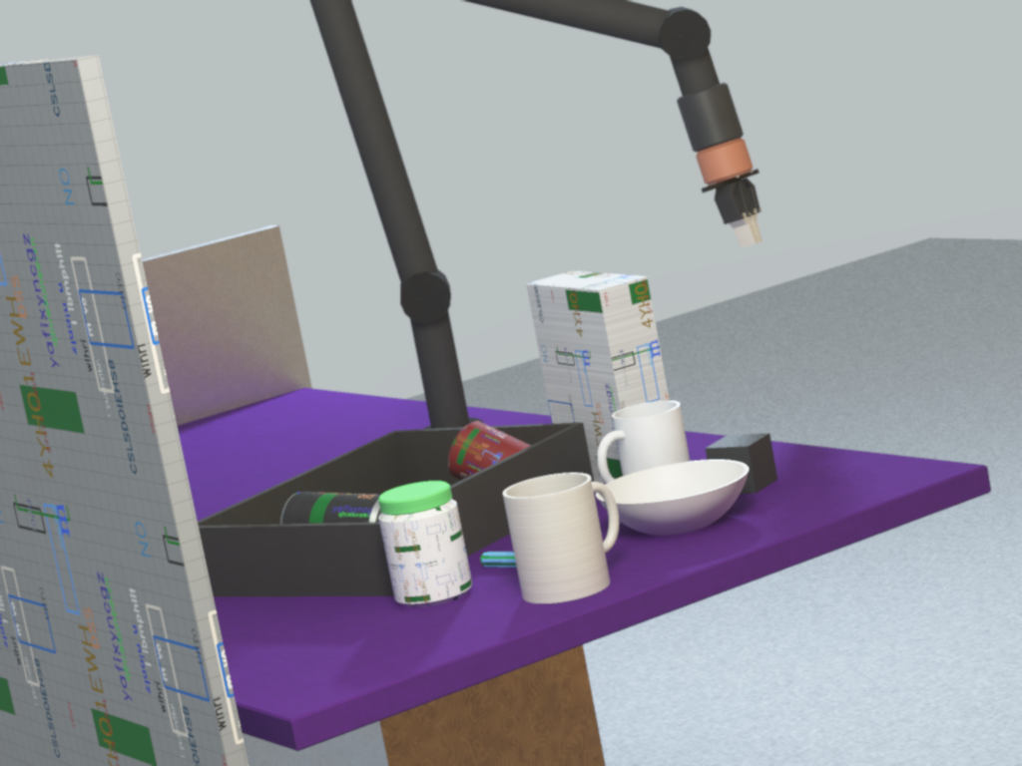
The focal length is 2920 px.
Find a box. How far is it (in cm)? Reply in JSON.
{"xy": [597, 351], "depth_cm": 314.8}
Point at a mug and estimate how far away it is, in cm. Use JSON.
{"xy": [560, 537], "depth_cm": 275.1}
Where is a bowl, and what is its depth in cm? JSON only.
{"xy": [677, 496], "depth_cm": 302.2}
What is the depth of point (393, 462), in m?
3.32
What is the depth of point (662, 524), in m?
2.91
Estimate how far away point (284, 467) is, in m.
3.63
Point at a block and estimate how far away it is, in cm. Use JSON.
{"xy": [748, 455], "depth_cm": 303.5}
